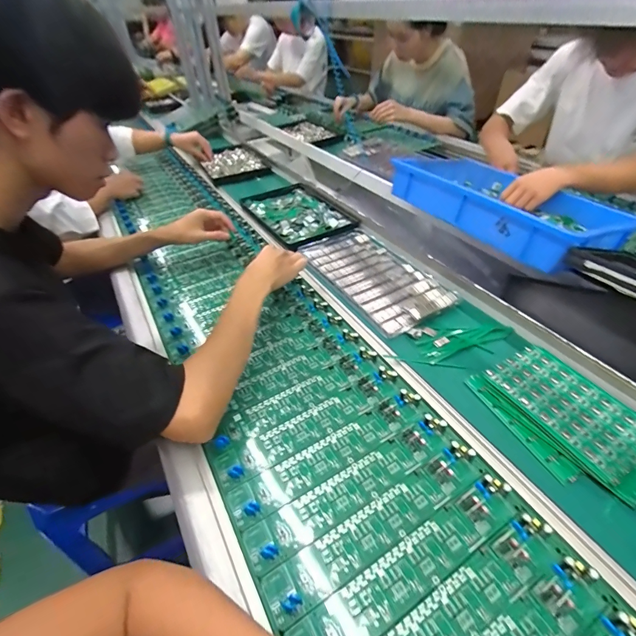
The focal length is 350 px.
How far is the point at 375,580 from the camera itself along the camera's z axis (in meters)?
0.35

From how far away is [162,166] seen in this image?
1291mm

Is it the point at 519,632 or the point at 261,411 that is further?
the point at 261,411

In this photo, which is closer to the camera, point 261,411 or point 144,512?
point 261,411

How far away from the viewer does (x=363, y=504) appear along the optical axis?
40.0cm

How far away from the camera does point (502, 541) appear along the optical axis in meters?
0.37

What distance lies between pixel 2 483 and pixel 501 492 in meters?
0.70

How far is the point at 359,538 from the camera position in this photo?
1.234ft

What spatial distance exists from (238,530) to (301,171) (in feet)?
3.08

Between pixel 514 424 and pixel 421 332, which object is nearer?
pixel 514 424

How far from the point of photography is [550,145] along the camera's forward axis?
1.00 m

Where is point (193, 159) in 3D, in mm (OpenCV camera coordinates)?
(-445, -566, 1247)

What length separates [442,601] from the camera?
334 millimetres

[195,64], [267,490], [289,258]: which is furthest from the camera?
[195,64]

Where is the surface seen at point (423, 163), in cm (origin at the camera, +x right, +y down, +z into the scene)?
(27.4, -40.0, 91.0)

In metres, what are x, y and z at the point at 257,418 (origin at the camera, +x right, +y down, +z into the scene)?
(-0.084, 0.139, 0.488)

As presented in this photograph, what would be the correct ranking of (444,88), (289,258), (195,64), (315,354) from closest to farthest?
(315,354) < (289,258) < (444,88) < (195,64)

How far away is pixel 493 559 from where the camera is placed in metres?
0.36

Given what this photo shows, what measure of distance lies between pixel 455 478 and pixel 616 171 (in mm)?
805

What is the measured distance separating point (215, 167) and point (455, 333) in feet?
3.19

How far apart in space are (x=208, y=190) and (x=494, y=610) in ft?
3.68

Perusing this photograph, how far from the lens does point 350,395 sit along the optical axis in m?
0.51

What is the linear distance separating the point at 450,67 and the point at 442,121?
7.49 inches
